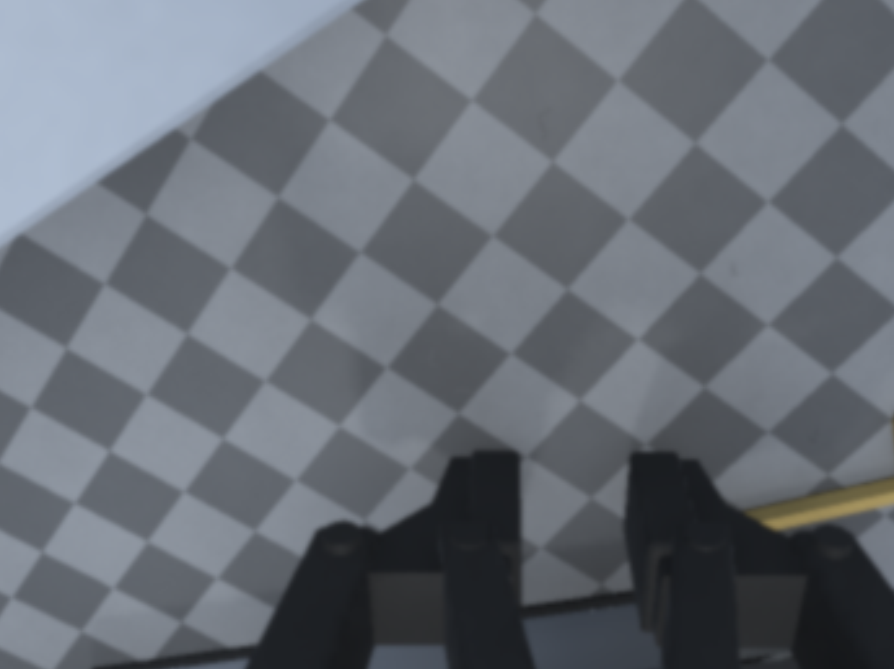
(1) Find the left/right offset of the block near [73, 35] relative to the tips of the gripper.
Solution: left by 3.3 cm
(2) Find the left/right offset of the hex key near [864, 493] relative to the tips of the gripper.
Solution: right by 4.1 cm
